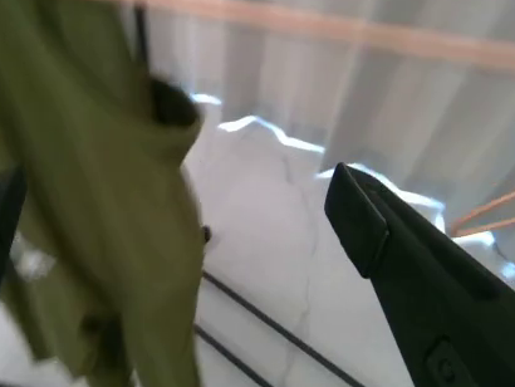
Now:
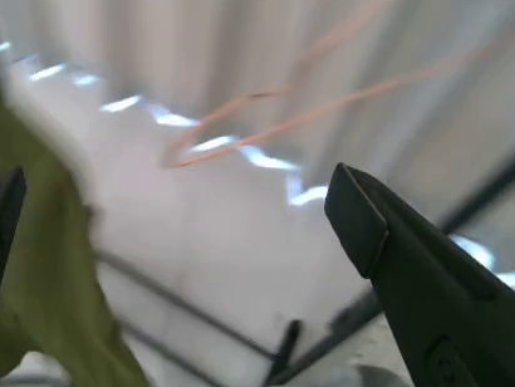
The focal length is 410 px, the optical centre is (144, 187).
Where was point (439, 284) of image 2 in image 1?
on the gripper
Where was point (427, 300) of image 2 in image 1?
on the gripper
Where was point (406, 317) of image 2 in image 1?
on the gripper
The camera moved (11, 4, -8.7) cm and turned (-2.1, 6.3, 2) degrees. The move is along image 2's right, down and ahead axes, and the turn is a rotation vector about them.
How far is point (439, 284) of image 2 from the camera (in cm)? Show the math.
In image 1: it moves with the camera, so can't triangulate
Depth by eye ≈ 12.2 cm
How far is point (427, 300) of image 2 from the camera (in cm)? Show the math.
In image 1: it moves with the camera, so can't triangulate
Depth by eye ≈ 12.7 cm
